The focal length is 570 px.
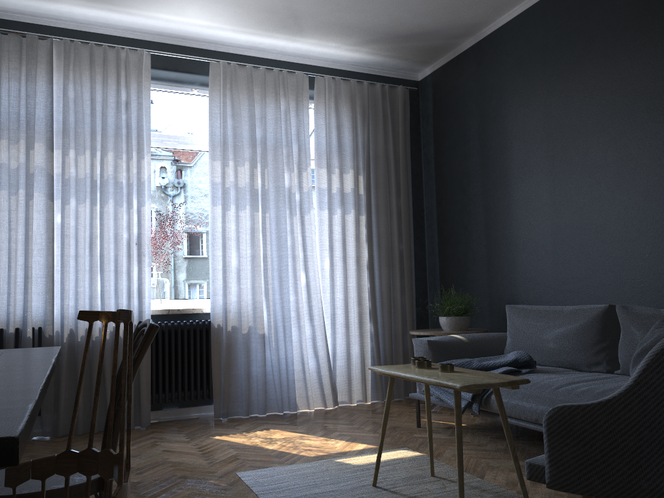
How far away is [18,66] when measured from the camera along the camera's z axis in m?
3.98

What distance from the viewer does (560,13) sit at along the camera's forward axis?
3.91 m

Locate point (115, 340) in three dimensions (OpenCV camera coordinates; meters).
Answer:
(-0.44, 0.17, 1.16)

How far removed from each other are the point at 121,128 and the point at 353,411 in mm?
2740

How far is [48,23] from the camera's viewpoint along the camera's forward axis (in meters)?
4.22

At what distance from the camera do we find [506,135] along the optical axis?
173 inches

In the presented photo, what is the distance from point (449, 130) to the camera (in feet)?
16.7

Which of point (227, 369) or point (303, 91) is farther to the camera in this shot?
point (303, 91)

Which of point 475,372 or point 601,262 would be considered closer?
point 475,372

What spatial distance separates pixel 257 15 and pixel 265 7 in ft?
0.45

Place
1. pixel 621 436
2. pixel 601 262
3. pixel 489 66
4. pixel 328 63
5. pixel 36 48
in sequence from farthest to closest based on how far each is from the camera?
pixel 328 63
pixel 489 66
pixel 36 48
pixel 601 262
pixel 621 436

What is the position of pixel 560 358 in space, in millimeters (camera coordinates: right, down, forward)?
(1344, 592, 3381)

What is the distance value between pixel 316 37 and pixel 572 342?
10.0ft

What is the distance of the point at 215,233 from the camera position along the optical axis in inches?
174

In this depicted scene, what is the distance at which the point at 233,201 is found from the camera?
178 inches

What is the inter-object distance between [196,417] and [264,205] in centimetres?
172

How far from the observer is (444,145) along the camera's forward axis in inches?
202

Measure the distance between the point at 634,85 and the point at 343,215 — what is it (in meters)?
2.32

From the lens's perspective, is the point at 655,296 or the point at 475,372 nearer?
the point at 475,372

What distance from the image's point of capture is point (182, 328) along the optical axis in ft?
14.2

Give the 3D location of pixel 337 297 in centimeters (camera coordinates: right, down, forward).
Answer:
(5, 33, 475)

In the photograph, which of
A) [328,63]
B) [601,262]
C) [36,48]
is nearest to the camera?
[601,262]

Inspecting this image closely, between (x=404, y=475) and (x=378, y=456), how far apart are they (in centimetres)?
26
